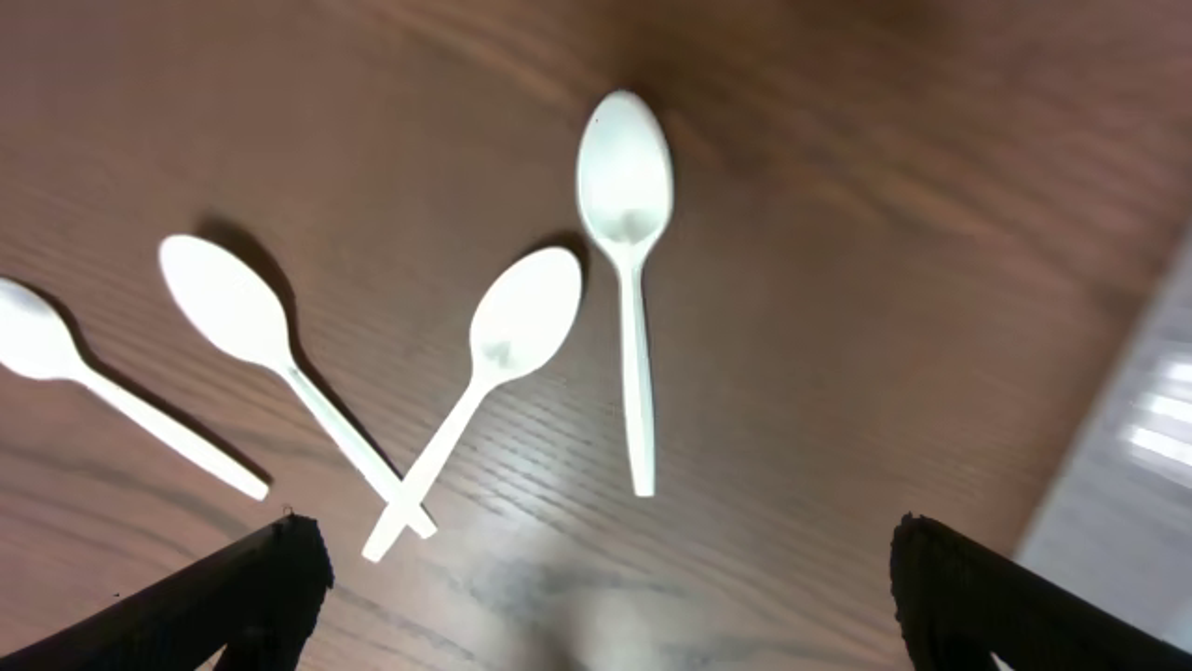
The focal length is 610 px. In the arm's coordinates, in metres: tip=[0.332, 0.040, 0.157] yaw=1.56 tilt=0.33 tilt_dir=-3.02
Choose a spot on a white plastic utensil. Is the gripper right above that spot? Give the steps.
White plastic utensil: pixel (623, 166)
Spot straight below the gripper: (615, 364)
Error right in the image ≈ 0.001 m
Error up in the image ≈ 0.082 m
Image right, in the arm's axes = (cos(yaw), sin(yaw)) = (cos(1.56), sin(1.56)) = (0.011, 1.000)
Image up, in the arm's axes = (-sin(yaw), cos(yaw)) = (-1.000, 0.011)
Move = error right × image right + error up × image up = 0.001 × (0.011, 1.000) + 0.082 × (-1.000, 0.011) = (-0.082, 0.002) m
New position = tip + move = (0.332, 0.040) + (-0.082, 0.002) = (0.250, 0.042) m
Distance to move = √((-0.082)² + 0.002²) = 0.082 m
Lined up (within 0.02 m)? 0.082 ≥ 0.02, so no
